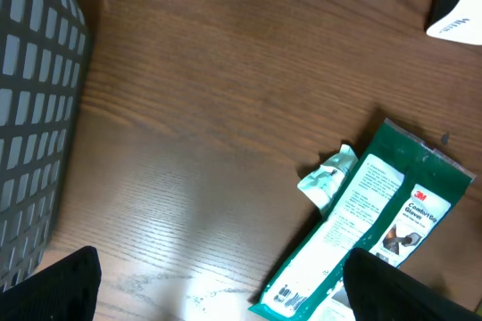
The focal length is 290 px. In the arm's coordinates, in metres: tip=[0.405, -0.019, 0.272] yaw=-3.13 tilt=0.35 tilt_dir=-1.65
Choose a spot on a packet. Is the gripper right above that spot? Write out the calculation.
Packet: pixel (319, 185)
Where the gripper would land: (210, 162)
Error right in the image ≈ 0.136 m
Error up in the image ≈ -0.025 m
Image right, in the arm's axes = (cos(yaw), sin(yaw)) = (cos(-3.13), sin(-3.13)) = (-1.000, -0.012)
Image up, in the arm's axes = (-sin(yaw), cos(yaw)) = (0.012, -1.000)
Move = error right · image right + error up · image up = 0.136 · (-1.000, -0.012) + (-0.025) · (0.012, -1.000) = (-0.136, 0.023) m
Goal = tip + move = (0.405, -0.019) + (-0.136, 0.023) = (0.269, 0.004) m
Distance to move = √((-0.136)² + 0.023²) = 0.138 m
Lined up (within 0.02 m)? 0.138 ≥ 0.02, so no
